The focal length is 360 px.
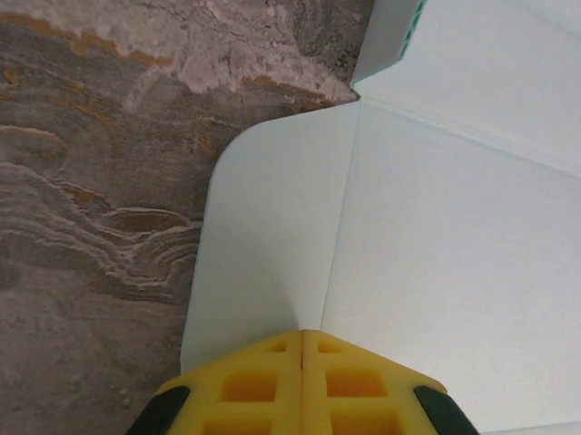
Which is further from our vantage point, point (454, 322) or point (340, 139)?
point (454, 322)

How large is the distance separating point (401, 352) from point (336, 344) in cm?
4.0

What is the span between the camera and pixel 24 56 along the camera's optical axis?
2.75 inches

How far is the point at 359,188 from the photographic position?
0.326ft

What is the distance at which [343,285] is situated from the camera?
0.10 metres

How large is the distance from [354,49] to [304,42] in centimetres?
1.5

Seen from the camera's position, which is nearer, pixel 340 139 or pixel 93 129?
pixel 93 129

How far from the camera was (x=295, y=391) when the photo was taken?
62 millimetres

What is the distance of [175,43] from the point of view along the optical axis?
80 millimetres

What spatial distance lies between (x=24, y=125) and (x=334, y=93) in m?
0.07

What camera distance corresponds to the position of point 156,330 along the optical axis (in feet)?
0.28

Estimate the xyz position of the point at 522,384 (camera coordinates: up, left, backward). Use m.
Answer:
(-0.063, -0.086, -0.133)

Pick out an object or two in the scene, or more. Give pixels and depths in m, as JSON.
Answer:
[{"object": "paper box", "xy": [437, 227], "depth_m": 0.111}, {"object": "table", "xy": [91, 181], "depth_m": 0.076}]

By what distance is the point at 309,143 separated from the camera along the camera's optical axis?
0.09 metres

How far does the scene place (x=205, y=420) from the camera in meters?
0.06

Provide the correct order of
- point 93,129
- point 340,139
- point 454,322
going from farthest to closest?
point 454,322
point 340,139
point 93,129

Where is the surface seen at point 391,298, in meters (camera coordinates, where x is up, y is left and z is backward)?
(-0.024, -0.029, -0.106)
